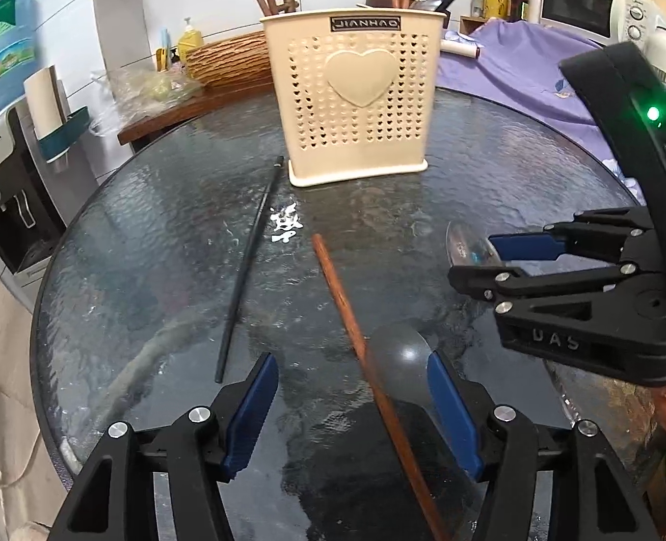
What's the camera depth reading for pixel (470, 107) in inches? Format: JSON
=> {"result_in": 16.9}
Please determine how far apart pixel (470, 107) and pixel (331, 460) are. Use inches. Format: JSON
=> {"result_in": 21.3}
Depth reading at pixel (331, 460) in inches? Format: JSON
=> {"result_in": 4.7}
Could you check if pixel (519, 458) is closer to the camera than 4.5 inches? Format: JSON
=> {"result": true}
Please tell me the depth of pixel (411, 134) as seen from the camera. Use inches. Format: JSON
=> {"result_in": 9.7}
